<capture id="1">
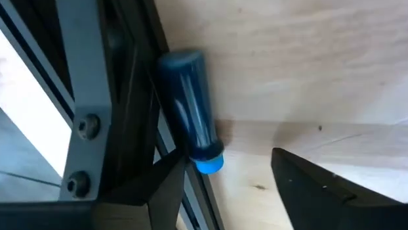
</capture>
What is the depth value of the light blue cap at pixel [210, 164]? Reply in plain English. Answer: 0.119 m from the camera.
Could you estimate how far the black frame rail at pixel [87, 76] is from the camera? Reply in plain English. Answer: Estimated at 0.074 m.
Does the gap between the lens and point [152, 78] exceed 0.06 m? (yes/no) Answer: Yes.
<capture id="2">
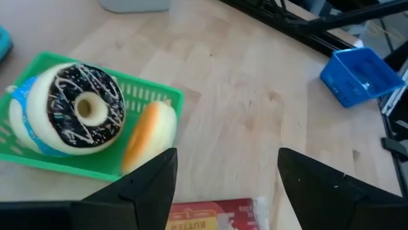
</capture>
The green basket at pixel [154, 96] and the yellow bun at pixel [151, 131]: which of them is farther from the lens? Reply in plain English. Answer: The green basket, I'd say.
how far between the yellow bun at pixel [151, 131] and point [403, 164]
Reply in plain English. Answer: Just about 0.468 m.
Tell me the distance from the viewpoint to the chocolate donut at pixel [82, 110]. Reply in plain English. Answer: 0.188 m from the camera.
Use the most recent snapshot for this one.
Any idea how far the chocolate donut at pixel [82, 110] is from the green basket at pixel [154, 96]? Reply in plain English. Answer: About 0.078 m, straight-line.
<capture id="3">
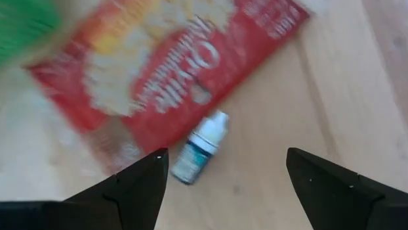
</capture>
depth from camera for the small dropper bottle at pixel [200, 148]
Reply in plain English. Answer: Estimated at 0.128 m.
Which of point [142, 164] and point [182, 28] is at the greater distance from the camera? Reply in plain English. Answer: It would be point [182, 28].
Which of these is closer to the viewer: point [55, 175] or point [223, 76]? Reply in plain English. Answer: Pretty sure it's point [223, 76].
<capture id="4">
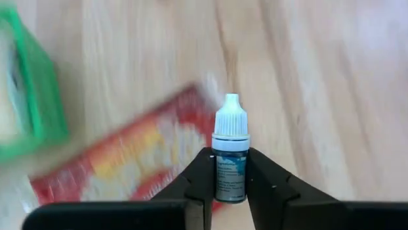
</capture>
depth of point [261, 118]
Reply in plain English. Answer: 0.198 m or so.
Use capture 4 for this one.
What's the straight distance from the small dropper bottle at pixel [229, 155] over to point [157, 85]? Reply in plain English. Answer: approx 0.135 m
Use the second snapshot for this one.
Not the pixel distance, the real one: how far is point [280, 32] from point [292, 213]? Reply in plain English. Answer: I'd say 0.399 m.
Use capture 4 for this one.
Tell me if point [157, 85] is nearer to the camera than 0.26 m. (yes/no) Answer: Yes.
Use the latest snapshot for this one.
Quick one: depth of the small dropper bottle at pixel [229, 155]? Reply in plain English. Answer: About 0.092 m.
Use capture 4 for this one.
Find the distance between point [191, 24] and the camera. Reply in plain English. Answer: I'd estimate 0.221 m.
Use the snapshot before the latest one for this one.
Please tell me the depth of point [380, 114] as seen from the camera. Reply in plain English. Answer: Looks like 0.128 m.
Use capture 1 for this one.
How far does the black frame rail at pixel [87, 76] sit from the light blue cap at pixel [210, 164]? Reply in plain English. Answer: Looks like 0.075 m.
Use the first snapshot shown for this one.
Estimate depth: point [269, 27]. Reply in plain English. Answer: The depth is 0.088 m.
